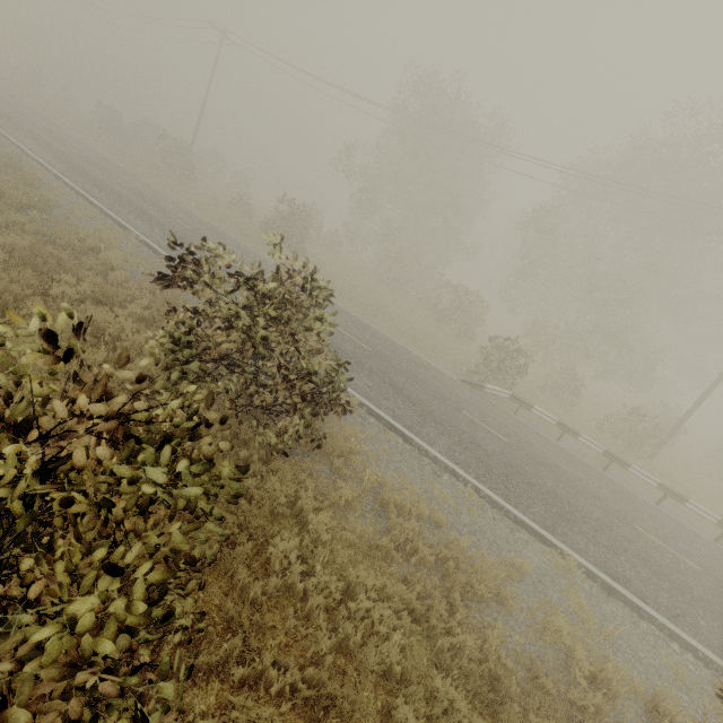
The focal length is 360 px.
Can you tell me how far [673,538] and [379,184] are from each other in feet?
98.8

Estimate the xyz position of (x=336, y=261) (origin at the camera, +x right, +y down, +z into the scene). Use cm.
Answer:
(-220, -863, 3122)

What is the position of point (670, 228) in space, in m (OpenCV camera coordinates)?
(18.75, -8.06, 21.94)

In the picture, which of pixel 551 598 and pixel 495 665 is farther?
pixel 551 598

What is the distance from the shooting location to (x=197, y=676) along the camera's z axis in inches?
148

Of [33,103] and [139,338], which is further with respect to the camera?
[33,103]

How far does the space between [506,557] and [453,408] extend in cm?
570

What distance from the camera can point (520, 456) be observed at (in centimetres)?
1139

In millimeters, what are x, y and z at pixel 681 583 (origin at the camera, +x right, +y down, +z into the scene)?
(7953, 5512, 8977)

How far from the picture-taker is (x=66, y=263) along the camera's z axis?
9.08 metres

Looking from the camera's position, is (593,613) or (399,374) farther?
(399,374)

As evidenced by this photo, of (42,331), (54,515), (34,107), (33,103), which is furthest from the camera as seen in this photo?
(33,103)

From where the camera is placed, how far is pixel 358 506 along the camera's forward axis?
6.61m

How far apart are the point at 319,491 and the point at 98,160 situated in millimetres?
27573

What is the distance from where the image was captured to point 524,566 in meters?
6.71

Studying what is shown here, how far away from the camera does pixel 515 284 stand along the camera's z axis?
27875 mm

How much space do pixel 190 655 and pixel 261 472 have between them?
109 inches

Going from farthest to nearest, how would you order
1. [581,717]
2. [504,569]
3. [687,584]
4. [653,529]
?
[653,529] > [687,584] > [504,569] > [581,717]

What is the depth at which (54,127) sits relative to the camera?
27.2m

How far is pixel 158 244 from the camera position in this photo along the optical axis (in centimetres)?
1425

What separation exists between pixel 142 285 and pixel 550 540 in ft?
41.0

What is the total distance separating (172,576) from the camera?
193 cm
